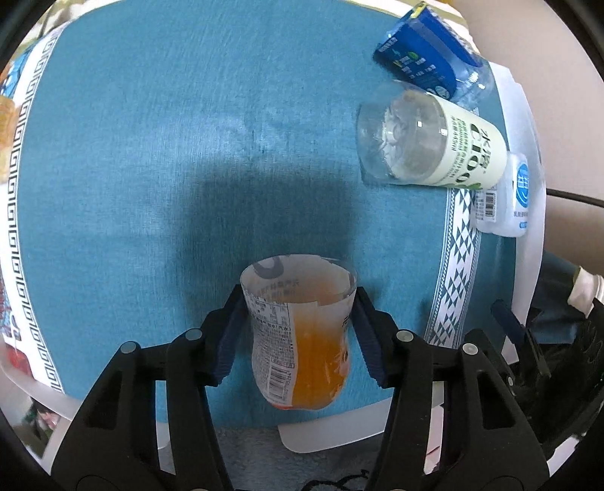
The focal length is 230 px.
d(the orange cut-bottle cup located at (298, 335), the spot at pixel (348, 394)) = 149 mm
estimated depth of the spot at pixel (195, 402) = 47 mm
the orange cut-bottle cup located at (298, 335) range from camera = 89 mm
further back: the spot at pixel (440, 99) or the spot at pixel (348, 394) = the spot at pixel (348, 394)
